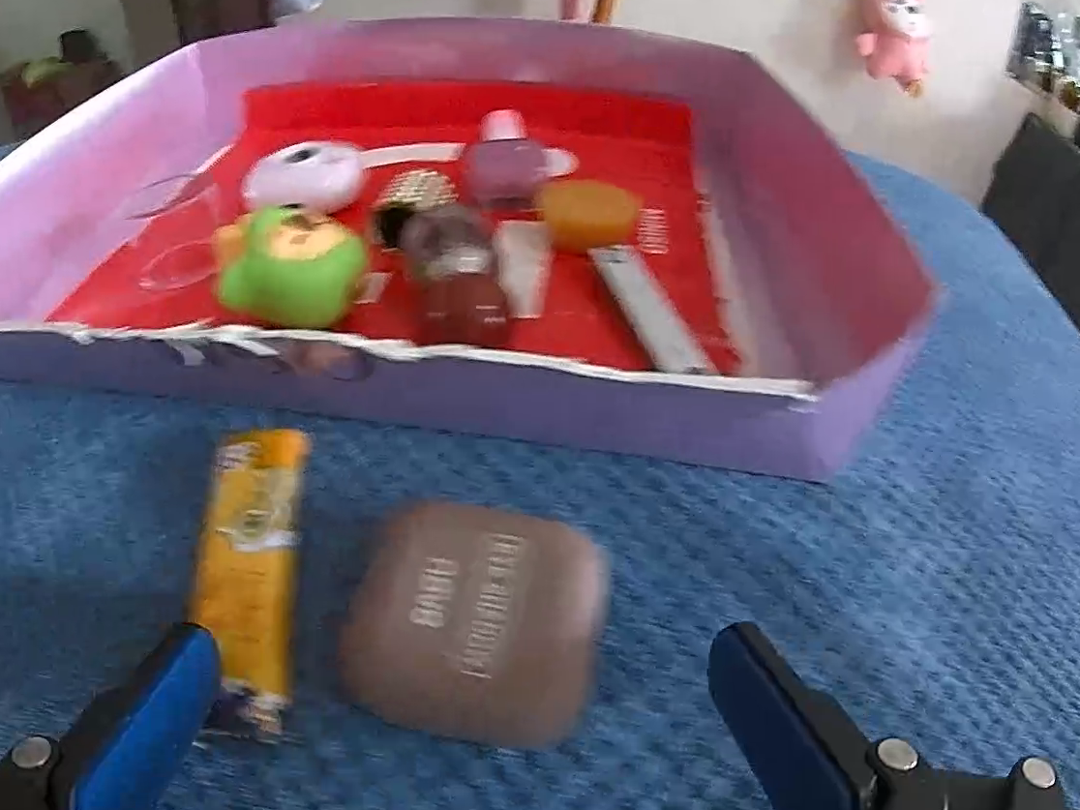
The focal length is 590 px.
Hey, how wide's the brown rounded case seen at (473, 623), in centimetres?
4.7 centimetres
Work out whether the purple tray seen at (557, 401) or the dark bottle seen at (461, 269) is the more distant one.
the dark bottle
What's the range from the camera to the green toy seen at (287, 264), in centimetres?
15.6 centimetres
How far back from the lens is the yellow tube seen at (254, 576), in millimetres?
121 millimetres
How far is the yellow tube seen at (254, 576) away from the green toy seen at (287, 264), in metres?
0.087 metres
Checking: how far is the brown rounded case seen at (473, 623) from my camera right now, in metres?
0.106 metres
